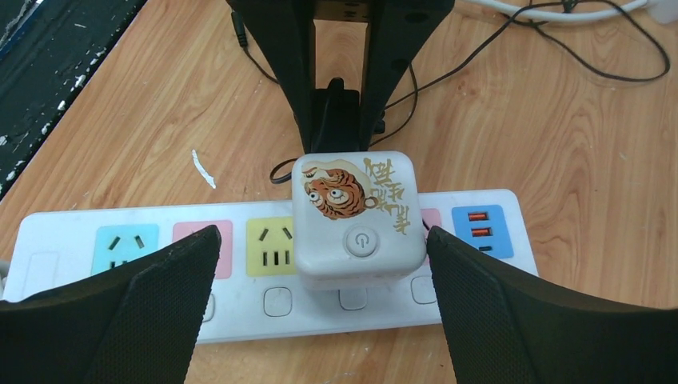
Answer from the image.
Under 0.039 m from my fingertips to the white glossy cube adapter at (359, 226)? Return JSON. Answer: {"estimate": true}
